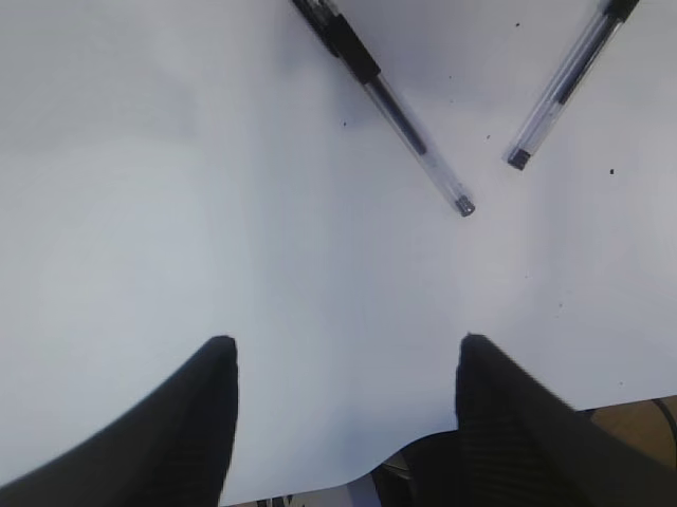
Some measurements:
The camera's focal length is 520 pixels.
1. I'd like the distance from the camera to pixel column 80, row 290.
Close to 24.4 cm.
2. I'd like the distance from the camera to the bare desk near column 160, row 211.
Close to 24.1 cm.
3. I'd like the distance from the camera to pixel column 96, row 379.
Close to 25.8 cm.
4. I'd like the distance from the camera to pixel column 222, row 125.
Close to 23.5 cm.
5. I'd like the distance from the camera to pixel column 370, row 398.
Close to 28.8 cm.
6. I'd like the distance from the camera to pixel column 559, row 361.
Close to 30.5 cm.
